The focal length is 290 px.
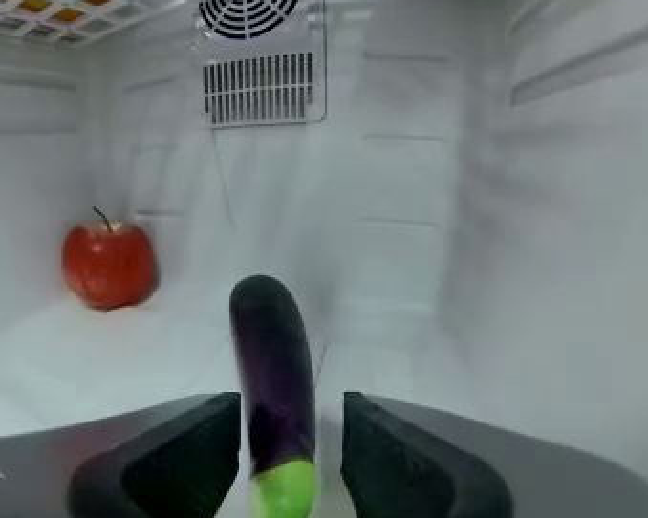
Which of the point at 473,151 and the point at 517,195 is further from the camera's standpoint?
the point at 473,151

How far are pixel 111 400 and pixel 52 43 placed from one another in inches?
11.51

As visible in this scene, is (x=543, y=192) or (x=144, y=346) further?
(x=144, y=346)

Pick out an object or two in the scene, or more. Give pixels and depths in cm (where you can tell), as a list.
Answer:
- white fridge (43, 364): 14.7 cm
- dark purple eggplant (276, 383)
- red apple (111, 266): 19.6 cm

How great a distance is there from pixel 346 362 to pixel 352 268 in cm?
7.1

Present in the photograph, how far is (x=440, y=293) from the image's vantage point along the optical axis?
0.709ft

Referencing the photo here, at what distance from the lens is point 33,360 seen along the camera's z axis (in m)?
0.147

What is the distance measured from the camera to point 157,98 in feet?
0.658

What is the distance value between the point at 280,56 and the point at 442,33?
0.114 metres

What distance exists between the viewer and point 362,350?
0.224 metres

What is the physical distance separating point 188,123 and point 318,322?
0.197 meters

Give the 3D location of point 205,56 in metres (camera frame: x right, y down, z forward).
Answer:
(-0.090, -0.160, 0.185)

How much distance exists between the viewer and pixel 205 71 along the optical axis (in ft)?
0.621

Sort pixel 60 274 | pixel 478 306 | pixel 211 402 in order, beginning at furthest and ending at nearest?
pixel 60 274, pixel 478 306, pixel 211 402

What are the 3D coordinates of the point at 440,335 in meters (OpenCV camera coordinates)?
(0.091, 0.059, 0.216)

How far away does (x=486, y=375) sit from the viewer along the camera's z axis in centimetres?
15.5

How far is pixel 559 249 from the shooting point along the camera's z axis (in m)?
0.109

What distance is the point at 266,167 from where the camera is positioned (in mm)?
208
